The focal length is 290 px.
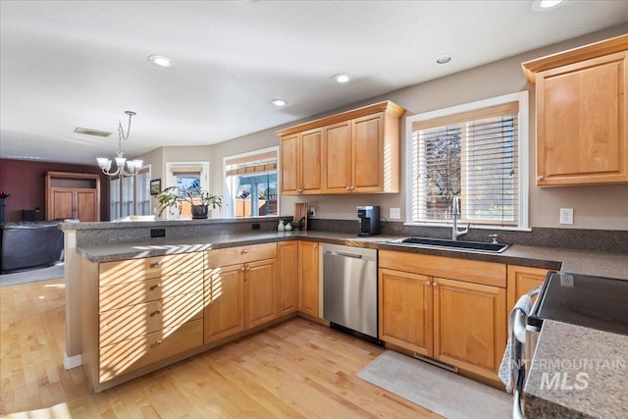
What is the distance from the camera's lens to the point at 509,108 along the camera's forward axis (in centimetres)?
241

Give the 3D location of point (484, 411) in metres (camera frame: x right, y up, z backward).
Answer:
(1.03, -1.22, -1.77)

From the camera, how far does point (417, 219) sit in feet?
9.71

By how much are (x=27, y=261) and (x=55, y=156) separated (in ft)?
10.5

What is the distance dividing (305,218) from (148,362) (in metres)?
2.33

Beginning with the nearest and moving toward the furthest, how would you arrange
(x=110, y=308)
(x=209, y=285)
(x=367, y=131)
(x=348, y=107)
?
(x=110, y=308) → (x=209, y=285) → (x=367, y=131) → (x=348, y=107)

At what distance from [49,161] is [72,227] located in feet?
26.1

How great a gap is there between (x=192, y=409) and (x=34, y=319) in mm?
2676

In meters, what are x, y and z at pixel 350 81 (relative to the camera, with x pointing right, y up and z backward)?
(0.37, 1.27, -2.90)

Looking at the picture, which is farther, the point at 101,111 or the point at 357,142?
the point at 101,111

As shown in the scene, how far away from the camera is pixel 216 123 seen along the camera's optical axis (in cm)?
436

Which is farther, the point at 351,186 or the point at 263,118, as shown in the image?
the point at 263,118

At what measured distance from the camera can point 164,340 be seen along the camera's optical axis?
218 cm

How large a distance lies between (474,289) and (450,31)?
1.81m

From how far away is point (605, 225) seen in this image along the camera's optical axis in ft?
6.64

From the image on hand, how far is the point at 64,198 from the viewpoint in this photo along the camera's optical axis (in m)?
8.29

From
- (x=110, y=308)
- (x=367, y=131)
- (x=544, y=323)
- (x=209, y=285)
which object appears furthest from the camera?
(x=367, y=131)

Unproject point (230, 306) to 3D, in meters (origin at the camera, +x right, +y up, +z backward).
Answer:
(-0.74, -0.86, -2.58)

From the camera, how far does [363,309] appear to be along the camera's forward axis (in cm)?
263

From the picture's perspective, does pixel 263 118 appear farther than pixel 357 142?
Yes

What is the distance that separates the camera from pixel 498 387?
1.98 metres

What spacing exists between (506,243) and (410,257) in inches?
32.1

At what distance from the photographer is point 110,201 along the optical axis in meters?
8.88
